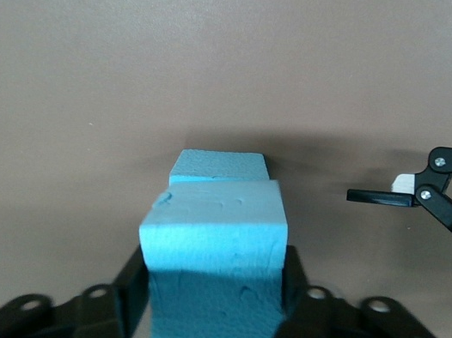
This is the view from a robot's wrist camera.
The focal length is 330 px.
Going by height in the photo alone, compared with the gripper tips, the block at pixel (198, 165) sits higher.
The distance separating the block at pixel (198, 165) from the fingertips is 0.064 metres.
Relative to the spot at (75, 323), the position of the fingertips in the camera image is higher.
